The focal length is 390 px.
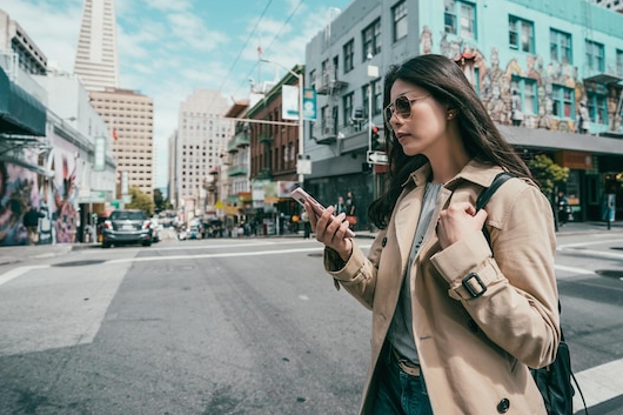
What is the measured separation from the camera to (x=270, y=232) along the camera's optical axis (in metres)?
35.2

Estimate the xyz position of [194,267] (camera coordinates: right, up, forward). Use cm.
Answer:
(-279, -142, 924)

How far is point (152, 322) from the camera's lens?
4892mm

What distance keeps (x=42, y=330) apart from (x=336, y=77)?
2342 cm

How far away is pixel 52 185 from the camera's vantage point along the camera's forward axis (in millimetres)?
23270

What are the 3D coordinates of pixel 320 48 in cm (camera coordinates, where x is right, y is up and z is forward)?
(63, 1140, 2764)

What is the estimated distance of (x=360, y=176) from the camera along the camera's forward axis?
912 inches

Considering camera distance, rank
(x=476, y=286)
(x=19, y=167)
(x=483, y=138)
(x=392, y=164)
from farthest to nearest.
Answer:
(x=19, y=167) > (x=392, y=164) > (x=483, y=138) > (x=476, y=286)

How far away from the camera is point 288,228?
31.5m

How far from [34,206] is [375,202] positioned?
2333 cm

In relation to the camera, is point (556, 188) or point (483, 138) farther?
point (556, 188)

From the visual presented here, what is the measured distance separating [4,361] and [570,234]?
62.6 feet

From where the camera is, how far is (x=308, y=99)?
20118 mm

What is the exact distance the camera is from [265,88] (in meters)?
39.2

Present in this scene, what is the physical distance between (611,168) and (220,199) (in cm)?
5363

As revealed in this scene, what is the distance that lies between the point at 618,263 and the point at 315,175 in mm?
20461

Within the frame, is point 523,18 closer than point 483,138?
No

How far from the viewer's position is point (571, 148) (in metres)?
20.4

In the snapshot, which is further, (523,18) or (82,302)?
(523,18)

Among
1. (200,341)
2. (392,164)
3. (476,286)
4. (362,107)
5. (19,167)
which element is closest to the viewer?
(476,286)

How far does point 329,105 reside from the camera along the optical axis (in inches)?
1020

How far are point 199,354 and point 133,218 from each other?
45.4ft

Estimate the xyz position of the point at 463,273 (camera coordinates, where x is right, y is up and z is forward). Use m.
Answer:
(0.44, -0.19, 1.12)
